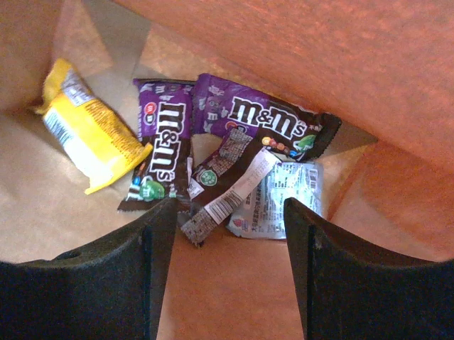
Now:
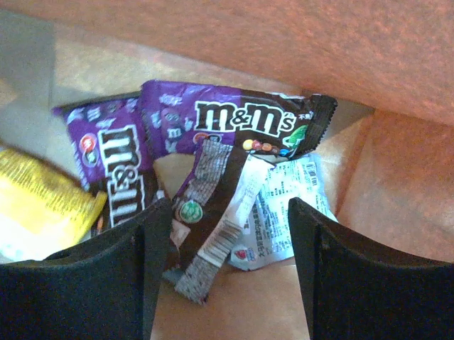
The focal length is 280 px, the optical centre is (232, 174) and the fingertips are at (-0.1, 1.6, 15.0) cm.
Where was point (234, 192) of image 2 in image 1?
[244, 172]
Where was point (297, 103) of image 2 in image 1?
[310, 116]
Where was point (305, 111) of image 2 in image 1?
[315, 124]
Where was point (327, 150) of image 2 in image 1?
[331, 163]
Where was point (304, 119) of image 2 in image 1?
[313, 130]
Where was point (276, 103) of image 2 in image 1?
[294, 112]
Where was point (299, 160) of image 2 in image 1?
[304, 164]
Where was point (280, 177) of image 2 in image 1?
[286, 174]
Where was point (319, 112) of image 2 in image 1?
[327, 127]
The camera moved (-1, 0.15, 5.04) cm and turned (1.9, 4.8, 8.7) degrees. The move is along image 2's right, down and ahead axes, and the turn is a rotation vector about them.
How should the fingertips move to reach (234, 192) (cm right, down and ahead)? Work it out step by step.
Match in image 1: (244, 172)
Lens distortion: small
Without the rotation = (244, 172) rotated by (-1.9, -4.8, -8.7) degrees = (221, 181)
Parallax in x = 221 − 234 = -13 px
Pixels from centre = 221 − 232 = -11 px
Depth = (focal length × move right − pixels from centre × move ahead) / parallax = (280 × (-1) − (-11) × 5.04) / (-13) = (-280 − (-55.44)) / (-13) = -224.56 / (-13) = 17.3 cm
Right of the camera = (x − centre x) × depth / focal length = (234 − 232) × 17.3 / 280 = 0.1 cm
Down from the camera = (y − centre y) × depth / focal length = (192 − 174) × 17.3 / 280 = 1.1 cm
Offset = (right, down, depth) − fingertips = (0.1, 1.1, 17.3) − (-0.1, 1.6, 15.0) = (0.2, -0.5, 2.3) cm
If I closed now, would that point be between the fingertips? no
